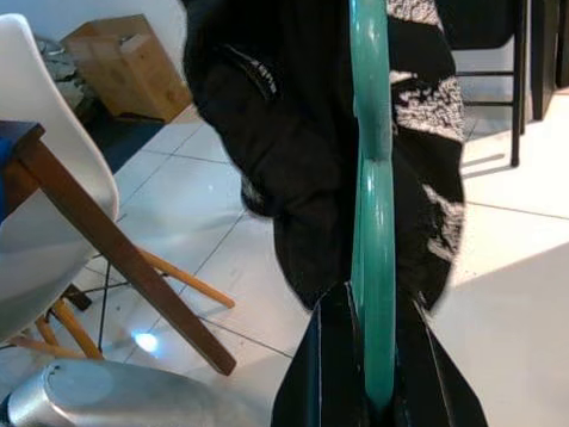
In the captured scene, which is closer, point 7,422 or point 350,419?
point 350,419

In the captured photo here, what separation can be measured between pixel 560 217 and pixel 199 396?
0.858 metres

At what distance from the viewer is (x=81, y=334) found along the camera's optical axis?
1.080 metres

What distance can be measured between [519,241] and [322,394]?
104.6 centimetres

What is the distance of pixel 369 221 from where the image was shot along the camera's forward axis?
0.071 metres

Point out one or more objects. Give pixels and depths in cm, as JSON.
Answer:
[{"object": "green rod", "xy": [370, 186], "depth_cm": 7.4}]

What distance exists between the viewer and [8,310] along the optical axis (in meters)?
0.903

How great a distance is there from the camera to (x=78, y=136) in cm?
93.8

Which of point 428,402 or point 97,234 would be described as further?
point 97,234

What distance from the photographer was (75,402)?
1.315 ft

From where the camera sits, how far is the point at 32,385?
40.9 centimetres

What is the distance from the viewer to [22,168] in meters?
0.712

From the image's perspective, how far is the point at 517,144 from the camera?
3.546 feet

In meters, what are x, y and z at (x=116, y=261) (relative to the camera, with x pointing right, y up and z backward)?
(-0.296, -0.084, -0.874)

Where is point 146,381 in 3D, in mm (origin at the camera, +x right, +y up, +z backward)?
(-128, -155, -454)

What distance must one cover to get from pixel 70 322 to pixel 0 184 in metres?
0.493

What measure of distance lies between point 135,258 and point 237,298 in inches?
18.04

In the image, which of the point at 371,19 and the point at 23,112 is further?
the point at 23,112
